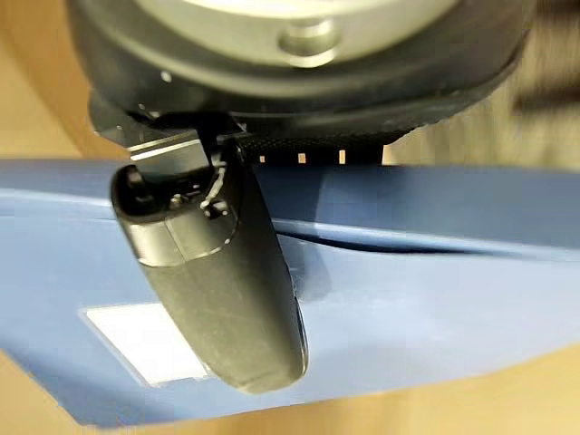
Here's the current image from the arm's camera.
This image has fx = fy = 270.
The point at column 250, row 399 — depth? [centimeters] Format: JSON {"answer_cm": 17.5}
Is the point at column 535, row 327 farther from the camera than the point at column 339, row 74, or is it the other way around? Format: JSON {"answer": "point at column 535, row 327"}
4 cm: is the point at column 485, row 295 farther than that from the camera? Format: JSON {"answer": true}
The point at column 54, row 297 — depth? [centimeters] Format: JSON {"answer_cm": 12.6}
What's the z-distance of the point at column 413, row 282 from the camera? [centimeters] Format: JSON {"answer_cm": 9.9}
